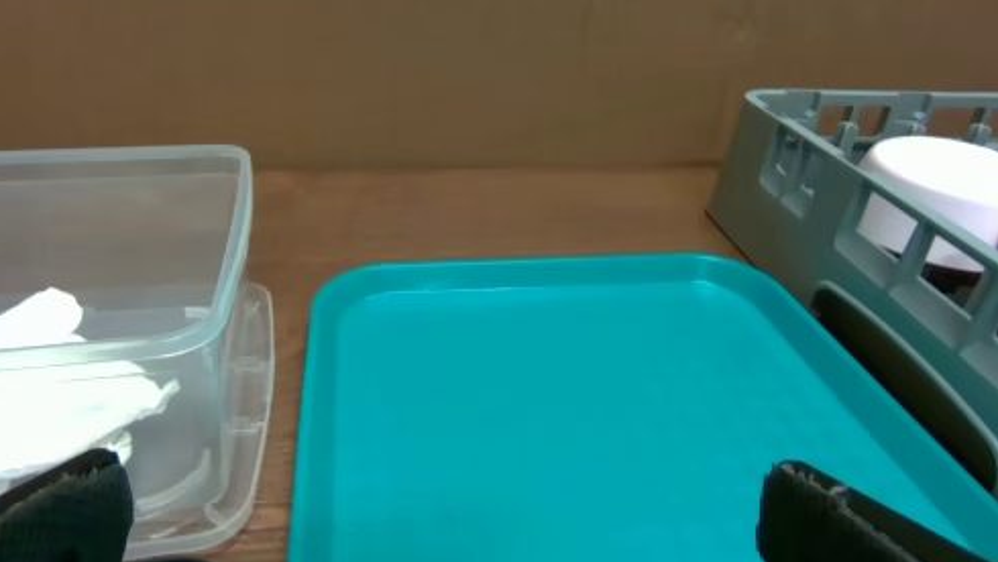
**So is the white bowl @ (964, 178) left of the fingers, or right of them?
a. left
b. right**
b

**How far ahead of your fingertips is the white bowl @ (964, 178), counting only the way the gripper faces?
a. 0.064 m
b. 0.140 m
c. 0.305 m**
c

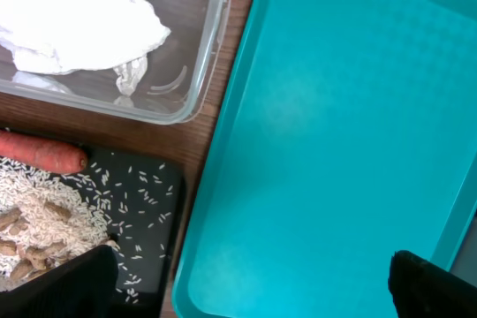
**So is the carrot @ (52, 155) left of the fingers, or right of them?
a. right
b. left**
b

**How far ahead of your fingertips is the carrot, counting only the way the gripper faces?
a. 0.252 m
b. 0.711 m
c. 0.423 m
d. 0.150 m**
d

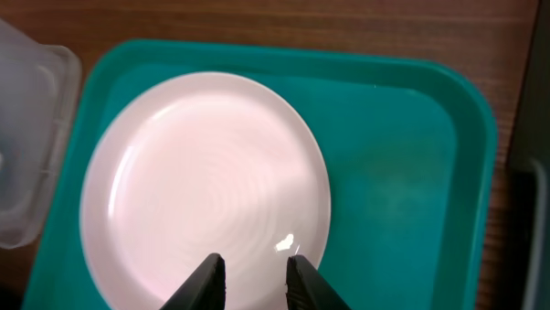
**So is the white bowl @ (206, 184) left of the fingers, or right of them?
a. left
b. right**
a

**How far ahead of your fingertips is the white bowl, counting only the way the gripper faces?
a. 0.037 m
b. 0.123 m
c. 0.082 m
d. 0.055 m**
b

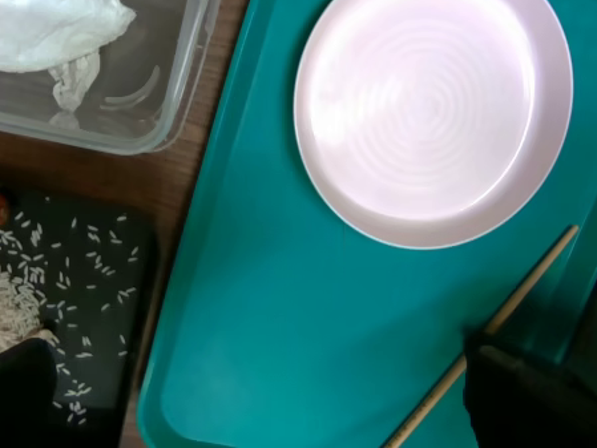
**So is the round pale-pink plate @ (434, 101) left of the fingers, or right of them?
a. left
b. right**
b

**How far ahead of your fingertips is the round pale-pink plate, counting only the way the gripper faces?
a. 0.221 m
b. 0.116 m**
a

